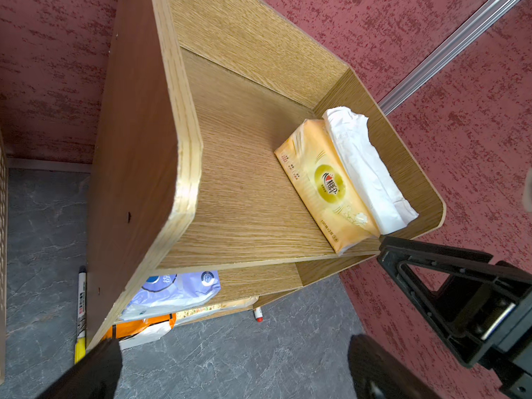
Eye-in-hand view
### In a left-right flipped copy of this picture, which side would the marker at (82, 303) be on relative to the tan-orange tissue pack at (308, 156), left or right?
right

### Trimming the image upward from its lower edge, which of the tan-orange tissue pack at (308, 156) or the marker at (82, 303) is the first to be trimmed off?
the marker

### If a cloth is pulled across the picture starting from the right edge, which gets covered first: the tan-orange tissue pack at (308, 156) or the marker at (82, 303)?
the tan-orange tissue pack

